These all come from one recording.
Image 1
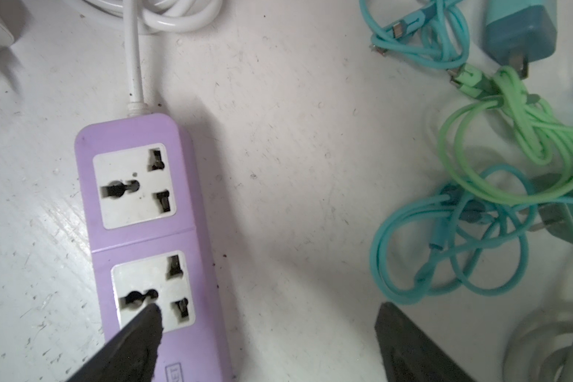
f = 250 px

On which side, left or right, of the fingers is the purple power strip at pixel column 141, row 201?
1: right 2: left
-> 2
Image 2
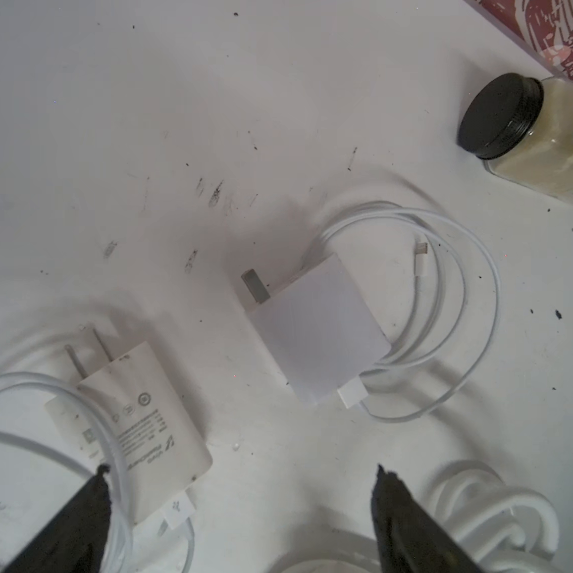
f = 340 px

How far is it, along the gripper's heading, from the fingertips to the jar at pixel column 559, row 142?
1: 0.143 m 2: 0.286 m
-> 1
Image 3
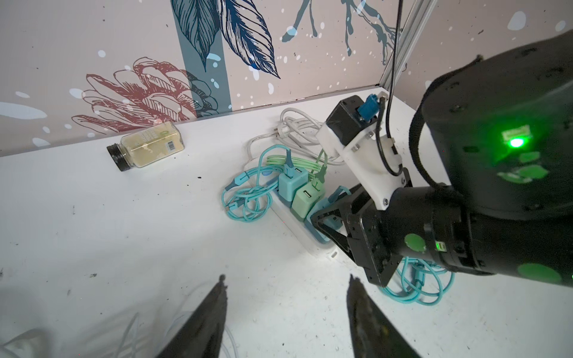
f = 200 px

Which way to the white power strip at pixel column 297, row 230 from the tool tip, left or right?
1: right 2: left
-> 1
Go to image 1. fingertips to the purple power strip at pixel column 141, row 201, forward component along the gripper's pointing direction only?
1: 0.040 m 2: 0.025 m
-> 1
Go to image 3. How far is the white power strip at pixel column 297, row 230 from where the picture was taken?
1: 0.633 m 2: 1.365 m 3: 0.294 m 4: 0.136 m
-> 3
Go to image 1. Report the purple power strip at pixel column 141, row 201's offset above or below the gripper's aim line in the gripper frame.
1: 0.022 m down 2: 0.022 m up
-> 2
